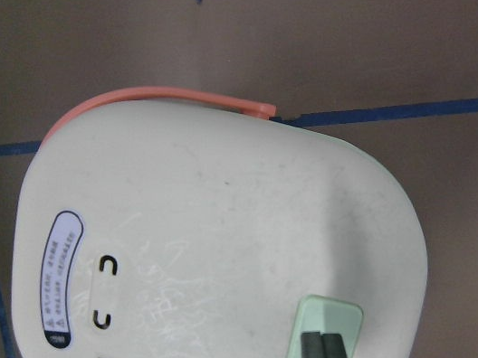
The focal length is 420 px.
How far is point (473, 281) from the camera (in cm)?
33.8
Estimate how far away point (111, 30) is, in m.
0.346
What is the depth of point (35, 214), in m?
0.179
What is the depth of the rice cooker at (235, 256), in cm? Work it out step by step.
True size ≈ 17.8 cm
Edge pixels: (13, 256), (426, 256)
Apparent size = 426 − 13 = 413 px
Depth = focal length × true size ÷ apparent size = 420 × 17.8 ÷ 413 = 18.1 cm
